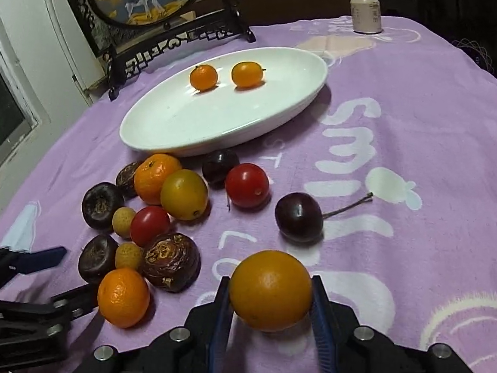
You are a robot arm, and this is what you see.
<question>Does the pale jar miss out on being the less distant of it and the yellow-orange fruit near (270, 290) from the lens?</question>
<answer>yes</answer>
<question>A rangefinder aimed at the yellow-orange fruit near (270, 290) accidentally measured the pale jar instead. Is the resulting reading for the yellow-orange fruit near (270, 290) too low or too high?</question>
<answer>too high</answer>
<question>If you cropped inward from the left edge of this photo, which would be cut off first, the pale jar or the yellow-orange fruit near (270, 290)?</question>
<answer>the yellow-orange fruit</answer>
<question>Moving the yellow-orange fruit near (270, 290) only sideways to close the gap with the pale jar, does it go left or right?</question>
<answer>right</answer>
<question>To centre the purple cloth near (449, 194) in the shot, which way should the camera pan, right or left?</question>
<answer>right</answer>
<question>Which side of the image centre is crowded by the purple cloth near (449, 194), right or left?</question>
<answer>right</answer>
